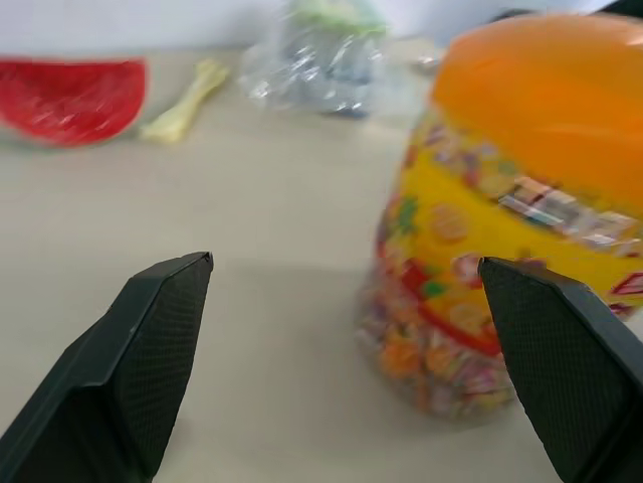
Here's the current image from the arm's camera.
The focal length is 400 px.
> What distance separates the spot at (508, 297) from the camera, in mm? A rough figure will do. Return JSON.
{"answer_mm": 90}
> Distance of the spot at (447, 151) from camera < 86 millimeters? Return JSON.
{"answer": false}
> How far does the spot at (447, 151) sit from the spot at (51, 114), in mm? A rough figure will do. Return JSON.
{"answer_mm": 386}
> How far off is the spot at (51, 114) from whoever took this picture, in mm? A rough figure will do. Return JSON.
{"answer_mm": 370}
